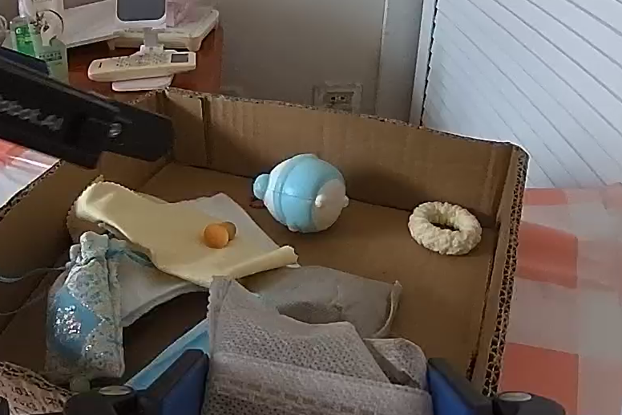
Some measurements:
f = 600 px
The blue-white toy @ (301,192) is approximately 4.6cm in width.
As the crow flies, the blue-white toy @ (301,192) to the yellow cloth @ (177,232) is 7.4cm.
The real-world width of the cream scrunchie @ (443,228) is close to 4.6cm.
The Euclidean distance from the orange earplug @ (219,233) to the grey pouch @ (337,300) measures 7.4cm.
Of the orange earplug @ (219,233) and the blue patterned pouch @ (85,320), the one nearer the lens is the blue patterned pouch.
